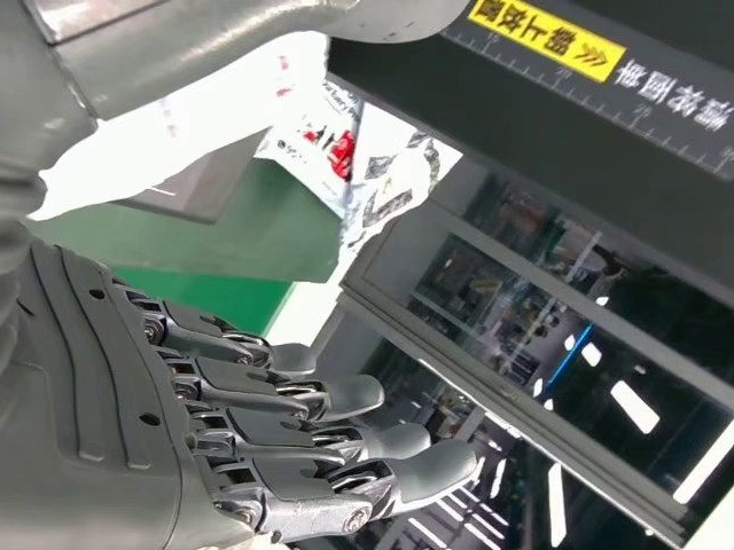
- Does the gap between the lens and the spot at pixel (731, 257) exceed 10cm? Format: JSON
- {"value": true}
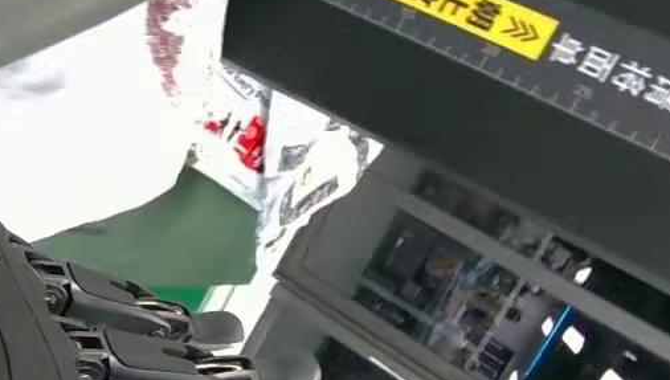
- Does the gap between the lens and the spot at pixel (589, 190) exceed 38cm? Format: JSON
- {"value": false}
